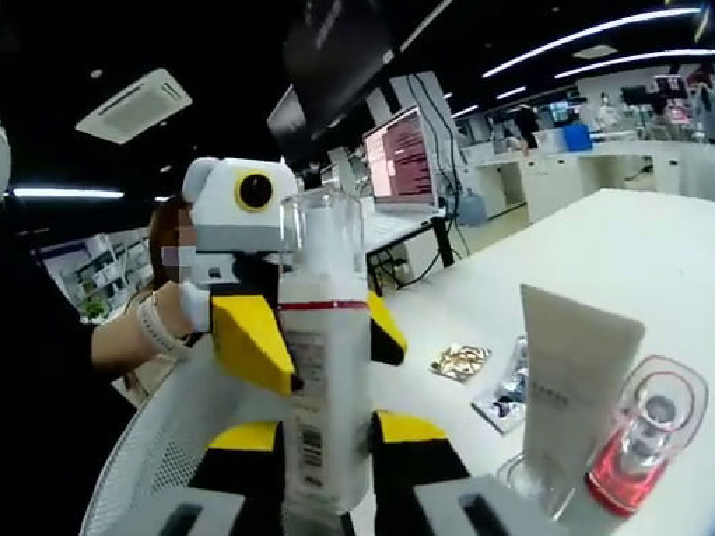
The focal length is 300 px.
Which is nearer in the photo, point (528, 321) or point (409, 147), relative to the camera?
point (528, 321)

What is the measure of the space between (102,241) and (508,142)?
6411mm

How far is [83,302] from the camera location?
311.6cm

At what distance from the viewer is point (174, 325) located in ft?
0.73

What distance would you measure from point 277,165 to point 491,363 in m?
0.32

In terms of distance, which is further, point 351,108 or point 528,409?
point 351,108

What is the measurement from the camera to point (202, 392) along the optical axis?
0.23 meters

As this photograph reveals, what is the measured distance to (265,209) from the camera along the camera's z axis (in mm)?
183

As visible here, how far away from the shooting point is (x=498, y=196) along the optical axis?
342.1 cm

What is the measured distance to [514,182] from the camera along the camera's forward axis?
3352 mm

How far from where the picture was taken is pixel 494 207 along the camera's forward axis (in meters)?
3.43

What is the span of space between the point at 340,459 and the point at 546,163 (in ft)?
9.70

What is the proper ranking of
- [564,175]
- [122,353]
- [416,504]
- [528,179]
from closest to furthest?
[416,504]
[122,353]
[564,175]
[528,179]

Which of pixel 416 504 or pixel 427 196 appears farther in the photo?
pixel 427 196

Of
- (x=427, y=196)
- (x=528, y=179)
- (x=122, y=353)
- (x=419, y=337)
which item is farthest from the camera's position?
(x=528, y=179)

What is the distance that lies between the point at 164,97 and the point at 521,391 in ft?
10.05

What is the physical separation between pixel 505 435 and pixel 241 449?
0.821 feet

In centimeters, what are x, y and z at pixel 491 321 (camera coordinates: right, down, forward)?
(20.3, 7.6, 40.5)

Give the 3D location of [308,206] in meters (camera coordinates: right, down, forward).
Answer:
(-0.016, -0.021, 0.097)

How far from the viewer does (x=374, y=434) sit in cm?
9.1

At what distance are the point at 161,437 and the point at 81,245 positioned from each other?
17.917ft

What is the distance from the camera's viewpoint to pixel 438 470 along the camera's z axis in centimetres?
6.5

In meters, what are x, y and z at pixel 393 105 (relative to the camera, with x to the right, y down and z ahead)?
(0.103, -0.425, 0.686)
